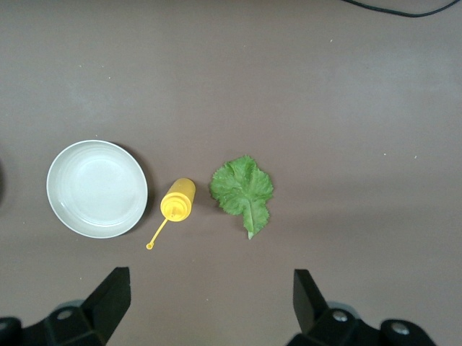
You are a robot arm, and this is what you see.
pointing line of jaws within 3 centimeters of the yellow squeeze bottle
Reply YES or NO. Answer: NO
How far past the fingertips, in the pointing direction, is the yellow squeeze bottle? A rough figure will do. Answer in a sentence. Answer: The gripper's remaining advance to be level with the yellow squeeze bottle is 27 centimeters.
Is the gripper more to the left than the leaf is? Reply YES or NO. Answer: YES
